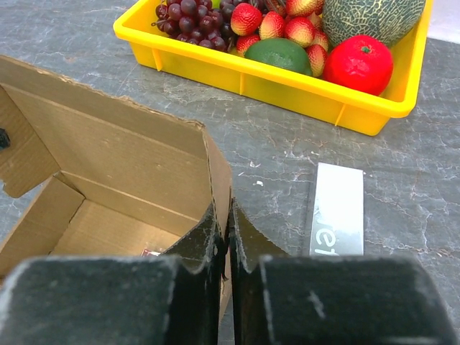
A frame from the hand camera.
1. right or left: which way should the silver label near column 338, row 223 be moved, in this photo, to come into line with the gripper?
left
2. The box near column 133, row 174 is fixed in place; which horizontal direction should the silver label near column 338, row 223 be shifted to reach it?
left
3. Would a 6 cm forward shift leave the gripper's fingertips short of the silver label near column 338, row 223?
no
